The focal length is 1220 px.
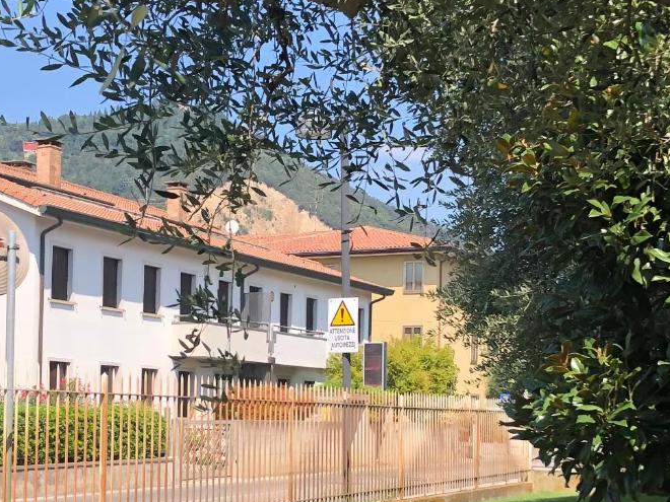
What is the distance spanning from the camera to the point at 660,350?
8.38 m

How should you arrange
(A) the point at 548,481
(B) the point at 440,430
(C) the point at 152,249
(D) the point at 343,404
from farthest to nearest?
1. (C) the point at 152,249
2. (A) the point at 548,481
3. (B) the point at 440,430
4. (D) the point at 343,404

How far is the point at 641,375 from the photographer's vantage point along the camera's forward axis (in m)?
8.21

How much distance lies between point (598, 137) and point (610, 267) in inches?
54.1

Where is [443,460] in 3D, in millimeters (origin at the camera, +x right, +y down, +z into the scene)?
(1847, 3587, 20849)

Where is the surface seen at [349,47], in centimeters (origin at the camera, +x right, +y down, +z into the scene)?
(8, -112, 668)

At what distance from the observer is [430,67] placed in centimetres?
661

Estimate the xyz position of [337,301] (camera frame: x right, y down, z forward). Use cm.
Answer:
(4, 79, 1894)

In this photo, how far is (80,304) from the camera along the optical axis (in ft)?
112

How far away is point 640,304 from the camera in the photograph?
8619mm

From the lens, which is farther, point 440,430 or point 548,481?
point 548,481

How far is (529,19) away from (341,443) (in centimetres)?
1127

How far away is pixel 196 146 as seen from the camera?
17.8ft

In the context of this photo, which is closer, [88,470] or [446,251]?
[446,251]

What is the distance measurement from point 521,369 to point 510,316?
77cm

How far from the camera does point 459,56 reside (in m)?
6.42

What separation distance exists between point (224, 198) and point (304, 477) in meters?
10.0

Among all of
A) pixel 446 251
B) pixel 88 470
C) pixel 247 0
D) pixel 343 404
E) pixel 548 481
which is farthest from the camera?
pixel 548 481

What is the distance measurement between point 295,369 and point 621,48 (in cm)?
4045

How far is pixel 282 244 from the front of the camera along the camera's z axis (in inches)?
2624

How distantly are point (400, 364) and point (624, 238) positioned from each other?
43.6 metres

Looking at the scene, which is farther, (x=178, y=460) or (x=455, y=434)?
(x=455, y=434)

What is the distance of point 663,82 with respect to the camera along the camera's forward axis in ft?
21.8
